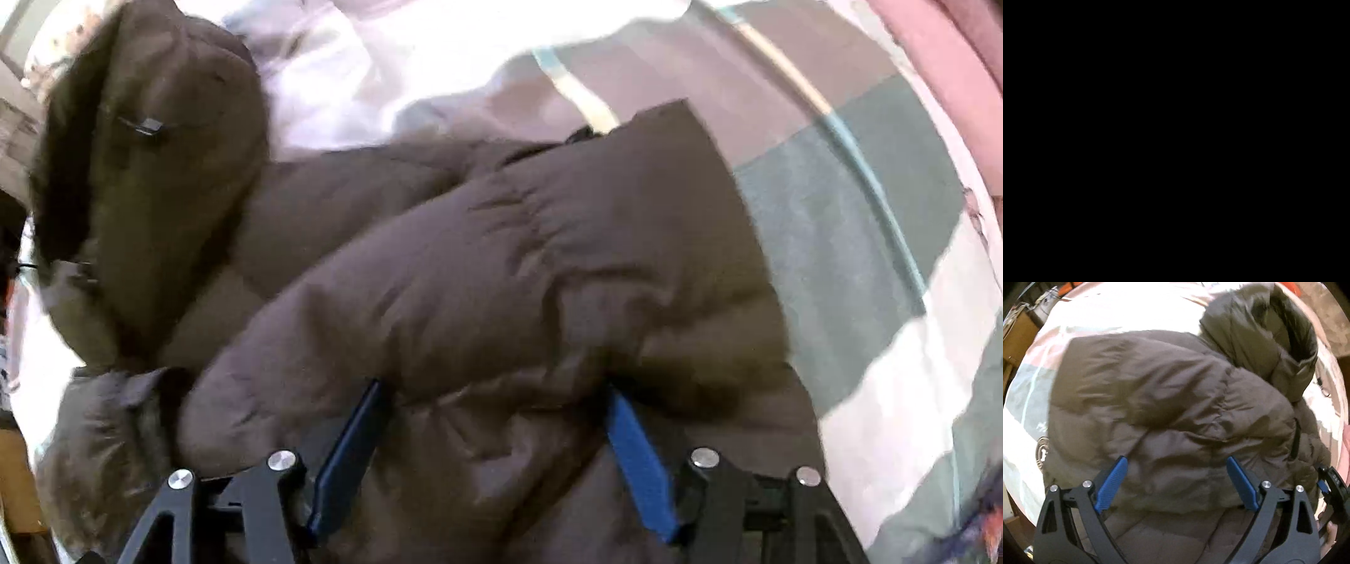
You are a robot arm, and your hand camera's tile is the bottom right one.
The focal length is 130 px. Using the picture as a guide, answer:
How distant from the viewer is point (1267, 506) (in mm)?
48

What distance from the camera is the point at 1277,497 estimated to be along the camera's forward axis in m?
0.052

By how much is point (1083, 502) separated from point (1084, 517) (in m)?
0.012

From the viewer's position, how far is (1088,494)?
2.27 inches

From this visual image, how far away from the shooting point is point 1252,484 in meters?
0.070

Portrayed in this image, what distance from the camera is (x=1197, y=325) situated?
0.643 feet

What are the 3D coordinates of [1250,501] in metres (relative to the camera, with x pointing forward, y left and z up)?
(0.063, -0.046, -0.051)

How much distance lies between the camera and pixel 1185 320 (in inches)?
7.67

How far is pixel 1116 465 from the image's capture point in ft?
0.291

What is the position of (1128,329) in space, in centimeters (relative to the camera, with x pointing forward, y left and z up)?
(18.1, 8.1, 16.0)

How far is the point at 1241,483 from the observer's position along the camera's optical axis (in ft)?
0.257

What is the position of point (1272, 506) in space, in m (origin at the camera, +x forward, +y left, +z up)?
(0.047, -0.053, -0.047)

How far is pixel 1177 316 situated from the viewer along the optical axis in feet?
0.637
